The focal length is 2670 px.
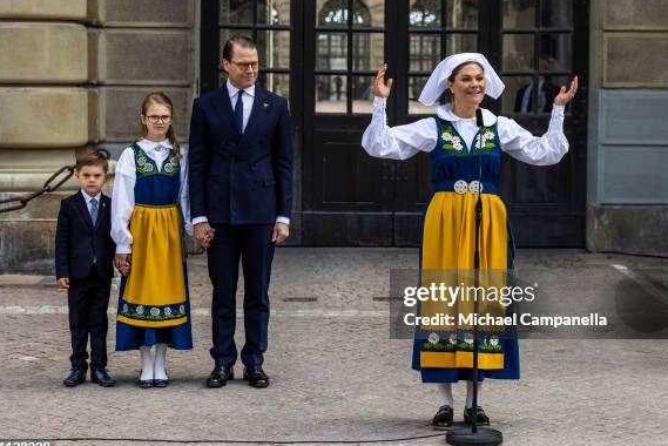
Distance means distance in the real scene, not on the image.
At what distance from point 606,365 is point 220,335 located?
248cm

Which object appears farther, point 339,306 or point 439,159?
point 339,306

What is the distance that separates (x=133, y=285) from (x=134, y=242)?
24 cm

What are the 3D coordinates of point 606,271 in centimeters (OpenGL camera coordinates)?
(231, -41, -2266)

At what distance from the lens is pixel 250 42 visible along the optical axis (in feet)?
48.2

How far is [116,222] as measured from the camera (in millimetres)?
14728

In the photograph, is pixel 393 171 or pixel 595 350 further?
pixel 393 171

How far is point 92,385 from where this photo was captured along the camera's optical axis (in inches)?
584

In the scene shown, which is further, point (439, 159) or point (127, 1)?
point (127, 1)

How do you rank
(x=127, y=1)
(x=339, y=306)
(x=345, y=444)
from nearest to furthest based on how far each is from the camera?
(x=345, y=444) < (x=339, y=306) < (x=127, y=1)

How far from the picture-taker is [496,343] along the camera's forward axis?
1294cm

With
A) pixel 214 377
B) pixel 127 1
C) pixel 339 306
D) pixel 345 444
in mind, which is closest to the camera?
pixel 345 444

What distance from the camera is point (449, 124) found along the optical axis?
13.0 metres

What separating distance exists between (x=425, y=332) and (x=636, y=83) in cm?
1159

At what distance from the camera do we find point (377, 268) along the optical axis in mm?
22949

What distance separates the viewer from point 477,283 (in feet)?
42.0

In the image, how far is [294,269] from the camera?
22896 millimetres

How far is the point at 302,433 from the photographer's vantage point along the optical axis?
12798 mm

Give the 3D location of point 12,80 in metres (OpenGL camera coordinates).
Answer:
(-2.65, 1.18, -21.99)

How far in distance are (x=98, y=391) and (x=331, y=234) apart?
1030 cm

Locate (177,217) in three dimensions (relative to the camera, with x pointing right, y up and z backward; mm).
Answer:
(-877, 30, -14970)

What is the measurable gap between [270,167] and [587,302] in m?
5.63

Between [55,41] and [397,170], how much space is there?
3982 millimetres
